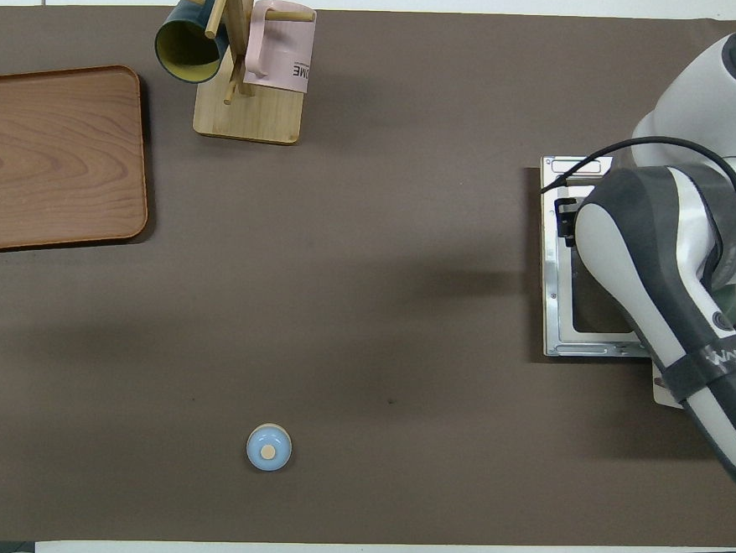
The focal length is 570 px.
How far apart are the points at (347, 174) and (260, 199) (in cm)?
13.8
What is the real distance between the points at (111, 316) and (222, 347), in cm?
17.1
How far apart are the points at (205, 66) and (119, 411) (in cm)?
50.1
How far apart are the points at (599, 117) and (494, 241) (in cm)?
25.8
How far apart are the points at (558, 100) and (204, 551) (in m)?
0.855
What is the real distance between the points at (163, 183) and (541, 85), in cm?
60.0
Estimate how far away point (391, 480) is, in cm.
82.4
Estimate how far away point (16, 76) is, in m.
0.875
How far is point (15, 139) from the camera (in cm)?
86.5
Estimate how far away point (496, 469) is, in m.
0.834
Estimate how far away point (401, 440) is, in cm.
83.6
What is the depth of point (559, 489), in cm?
82.3
